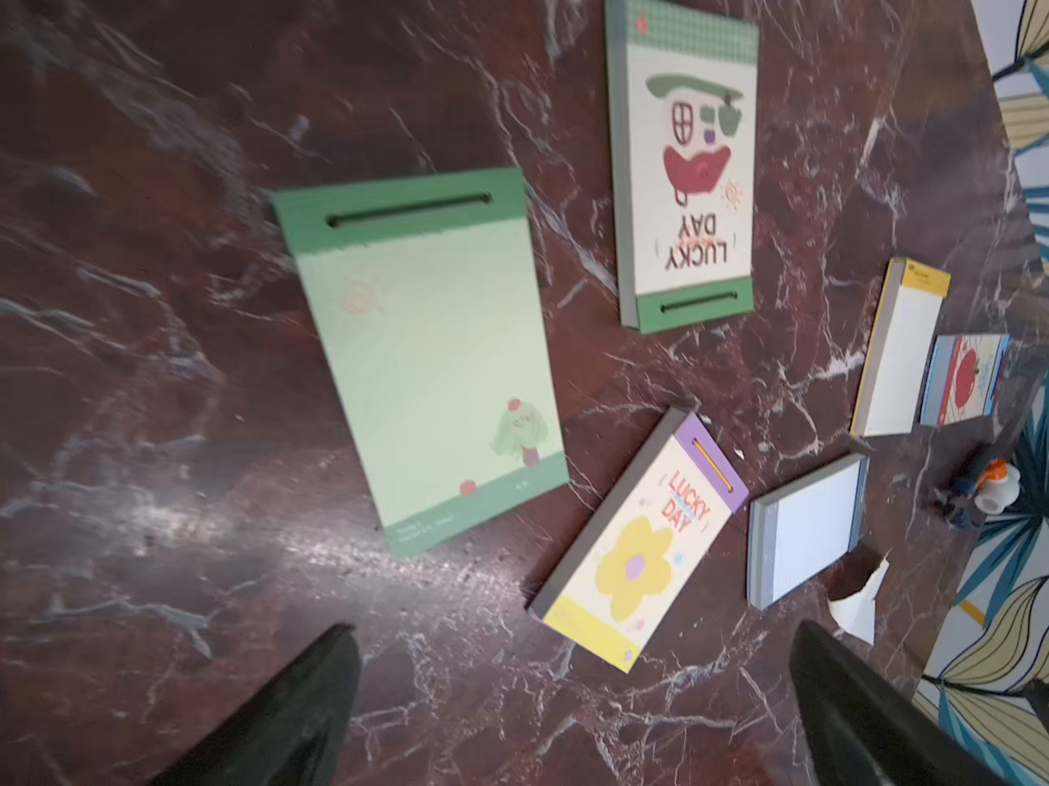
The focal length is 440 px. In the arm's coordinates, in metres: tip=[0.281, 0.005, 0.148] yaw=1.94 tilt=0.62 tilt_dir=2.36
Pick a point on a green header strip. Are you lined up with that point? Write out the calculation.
Green header strip: at (331, 217)
Where the gripper would land, going straight down: (423, 462)
Gap right in the picture ≈ -0.026 m
Gap up in the picture ≈ 0.091 m
Picture right, in the arm's axes = (cos(yaw), sin(yaw)) = (cos(1.94), sin(1.94)) = (-0.361, 0.933)
Picture up, in the arm's axes = (-sin(yaw), cos(yaw)) = (-0.933, -0.361)
Move = gap right × picture right + gap up × picture up = -0.026 × (-0.361, 0.933) + 0.091 × (-0.933, -0.361) = (-0.076, -0.057) m
Target = tip + move = (0.281, 0.005) + (-0.076, -0.057) = (0.205, -0.052) m
Length of the move = √((-0.076)² + (-0.057)²) = 0.095 m
Lined up (within 0.02 m)? 0.095 ≥ 0.02, so no
